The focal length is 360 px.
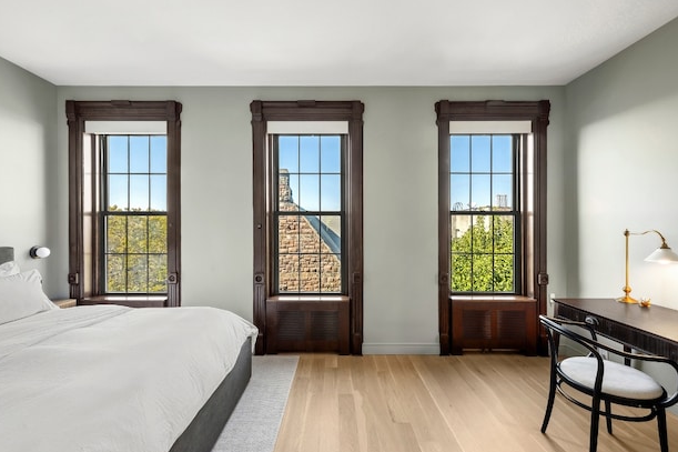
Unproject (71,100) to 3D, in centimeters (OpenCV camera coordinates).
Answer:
(-286, -134, 384)

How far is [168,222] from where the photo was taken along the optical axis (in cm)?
385

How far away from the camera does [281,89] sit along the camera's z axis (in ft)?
12.7

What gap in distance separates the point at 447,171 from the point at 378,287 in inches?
57.2

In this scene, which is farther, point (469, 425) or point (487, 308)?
point (487, 308)

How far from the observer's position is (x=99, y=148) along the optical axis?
4.03 meters

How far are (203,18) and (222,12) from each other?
0.17 metres

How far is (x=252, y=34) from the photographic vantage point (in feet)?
9.26

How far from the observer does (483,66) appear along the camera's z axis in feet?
11.1

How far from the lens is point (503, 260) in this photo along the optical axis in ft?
13.2

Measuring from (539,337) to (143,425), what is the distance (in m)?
3.78

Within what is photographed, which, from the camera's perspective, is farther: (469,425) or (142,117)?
(142,117)

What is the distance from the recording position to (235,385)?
268cm

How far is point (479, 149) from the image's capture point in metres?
4.02

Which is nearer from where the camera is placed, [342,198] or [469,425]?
[469,425]

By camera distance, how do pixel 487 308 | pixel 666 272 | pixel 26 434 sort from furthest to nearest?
pixel 487 308 → pixel 666 272 → pixel 26 434

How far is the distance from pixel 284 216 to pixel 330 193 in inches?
22.7

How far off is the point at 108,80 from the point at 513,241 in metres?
4.71

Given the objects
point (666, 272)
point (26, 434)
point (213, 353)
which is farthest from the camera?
point (666, 272)

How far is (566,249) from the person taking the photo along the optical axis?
12.6ft

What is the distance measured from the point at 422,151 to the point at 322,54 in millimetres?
1445

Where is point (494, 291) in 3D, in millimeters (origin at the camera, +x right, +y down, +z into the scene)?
(1762, 741, 4033)

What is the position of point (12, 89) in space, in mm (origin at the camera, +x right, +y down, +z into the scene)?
(-3058, -1280, 3372)
